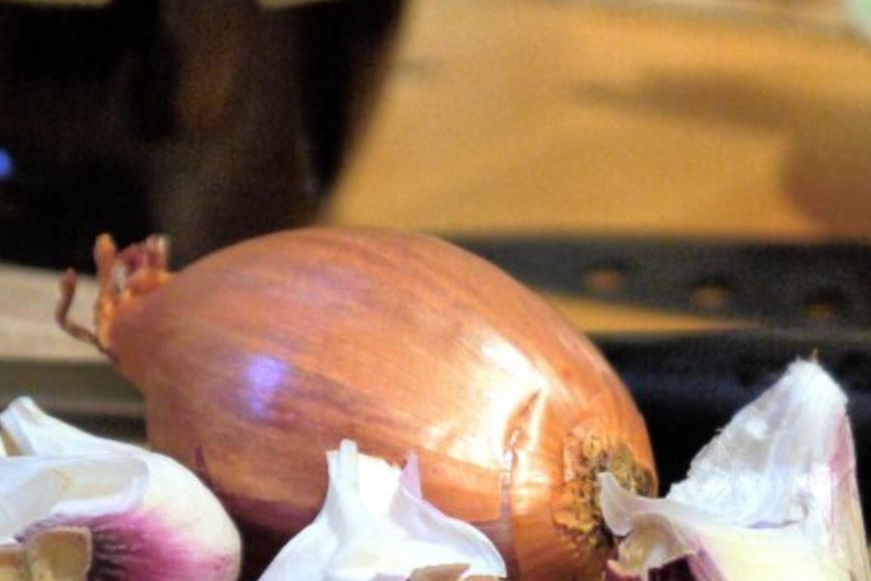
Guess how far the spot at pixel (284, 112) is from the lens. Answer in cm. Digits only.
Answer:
41.6
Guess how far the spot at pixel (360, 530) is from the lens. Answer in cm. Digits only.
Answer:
26.2
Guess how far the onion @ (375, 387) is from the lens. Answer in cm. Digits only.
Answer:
27.8
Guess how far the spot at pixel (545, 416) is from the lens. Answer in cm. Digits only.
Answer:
28.0
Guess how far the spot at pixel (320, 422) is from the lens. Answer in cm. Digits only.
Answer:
27.7
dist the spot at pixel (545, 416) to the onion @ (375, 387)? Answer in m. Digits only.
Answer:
0.020
